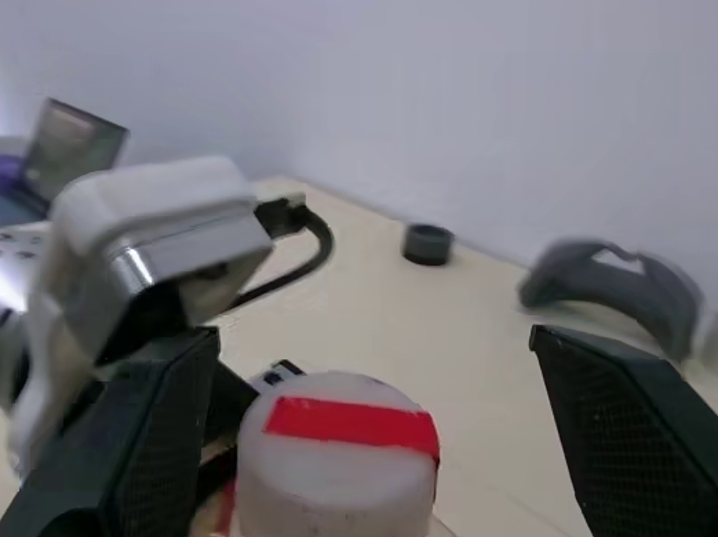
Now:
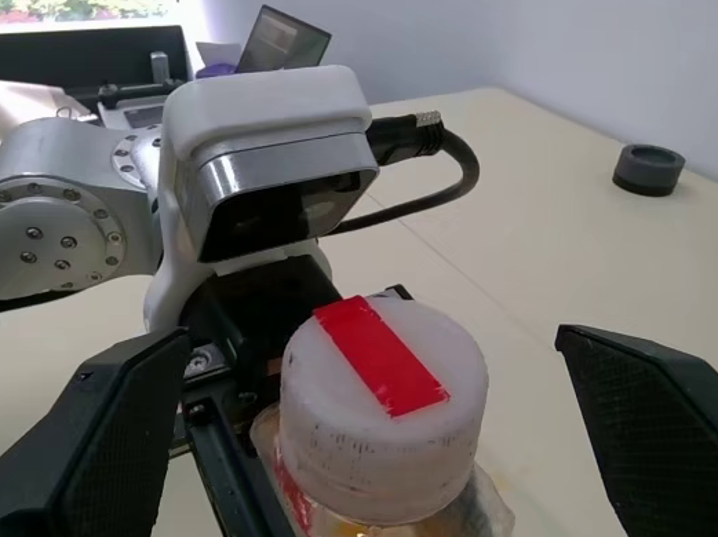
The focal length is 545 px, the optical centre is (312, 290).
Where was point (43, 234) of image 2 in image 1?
out of view
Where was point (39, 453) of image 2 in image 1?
on the gripper
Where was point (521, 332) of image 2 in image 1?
hidden
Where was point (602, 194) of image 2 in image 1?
[395, 269]
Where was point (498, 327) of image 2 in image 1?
hidden
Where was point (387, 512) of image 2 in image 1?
moved
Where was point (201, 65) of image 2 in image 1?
out of view
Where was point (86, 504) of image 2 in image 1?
on the gripper
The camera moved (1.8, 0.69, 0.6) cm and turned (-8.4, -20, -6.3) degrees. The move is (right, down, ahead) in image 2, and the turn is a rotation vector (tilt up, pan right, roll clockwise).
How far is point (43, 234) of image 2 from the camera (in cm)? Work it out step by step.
Match in image 1: out of view, so can't triangulate
Estimated depth ≈ 20.0 cm
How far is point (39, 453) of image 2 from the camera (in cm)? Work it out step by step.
Match in image 1: it moves with the camera, so can't triangulate
Estimated depth ≈ 6.2 cm
